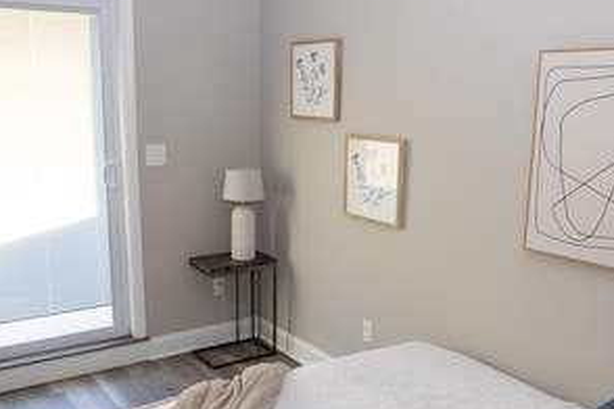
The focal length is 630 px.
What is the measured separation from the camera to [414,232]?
10.0 feet

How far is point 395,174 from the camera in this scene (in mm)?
3093

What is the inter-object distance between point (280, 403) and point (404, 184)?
1.29 metres

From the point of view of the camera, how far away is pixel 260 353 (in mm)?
4014

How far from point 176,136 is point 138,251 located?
0.73m

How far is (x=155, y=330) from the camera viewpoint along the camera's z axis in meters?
3.92

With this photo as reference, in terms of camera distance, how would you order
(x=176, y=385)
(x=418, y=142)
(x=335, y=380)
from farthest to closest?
(x=176, y=385)
(x=418, y=142)
(x=335, y=380)

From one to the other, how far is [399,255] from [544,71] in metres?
1.15

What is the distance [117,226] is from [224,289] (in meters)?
0.82

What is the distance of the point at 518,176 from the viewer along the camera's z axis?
100 inches

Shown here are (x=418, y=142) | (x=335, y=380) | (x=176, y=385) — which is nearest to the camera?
(x=335, y=380)

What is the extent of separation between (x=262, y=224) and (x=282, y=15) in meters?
1.30

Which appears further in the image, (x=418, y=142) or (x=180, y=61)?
(x=180, y=61)

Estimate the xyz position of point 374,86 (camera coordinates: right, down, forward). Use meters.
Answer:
(0.33, -0.58, 3.19)

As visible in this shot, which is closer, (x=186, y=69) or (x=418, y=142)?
(x=418, y=142)

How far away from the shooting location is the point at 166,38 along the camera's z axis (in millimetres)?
3706

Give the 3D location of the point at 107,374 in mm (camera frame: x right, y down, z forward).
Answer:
(-1193, 1021, 3691)

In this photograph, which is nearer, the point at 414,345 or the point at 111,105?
the point at 414,345

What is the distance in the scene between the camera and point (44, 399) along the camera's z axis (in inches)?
132

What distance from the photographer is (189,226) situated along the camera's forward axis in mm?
3953

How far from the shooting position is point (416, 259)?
3.06 m

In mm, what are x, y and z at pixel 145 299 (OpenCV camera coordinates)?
(-1000, 592, 3845)

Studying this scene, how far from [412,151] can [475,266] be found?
62 centimetres
